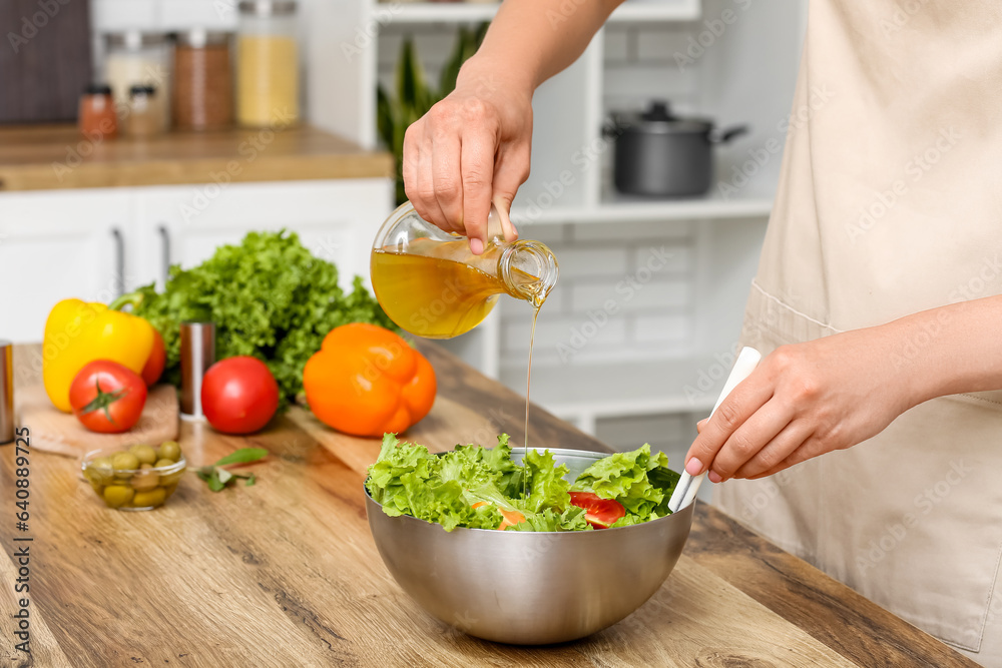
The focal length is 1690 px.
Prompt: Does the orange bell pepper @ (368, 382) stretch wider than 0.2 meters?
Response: no

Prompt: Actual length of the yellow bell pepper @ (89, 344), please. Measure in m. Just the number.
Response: 0.11

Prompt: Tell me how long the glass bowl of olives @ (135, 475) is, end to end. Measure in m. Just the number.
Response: 0.08

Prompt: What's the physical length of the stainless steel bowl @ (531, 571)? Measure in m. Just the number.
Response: 0.20

